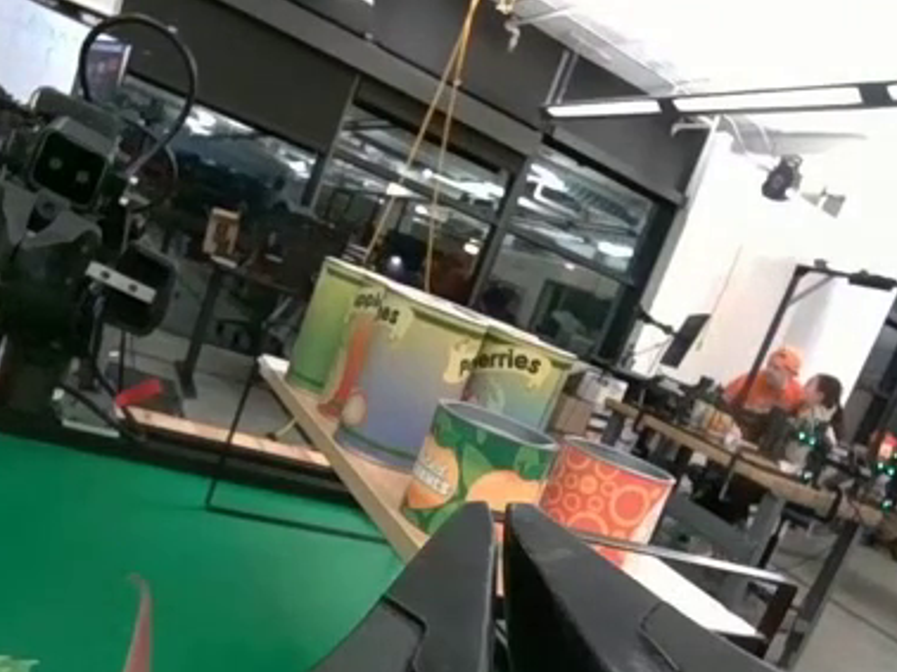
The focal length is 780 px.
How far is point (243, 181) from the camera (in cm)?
438.4
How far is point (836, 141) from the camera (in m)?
4.53
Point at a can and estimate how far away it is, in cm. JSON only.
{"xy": [482, 457], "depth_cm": 34.4}
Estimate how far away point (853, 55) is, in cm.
354.7
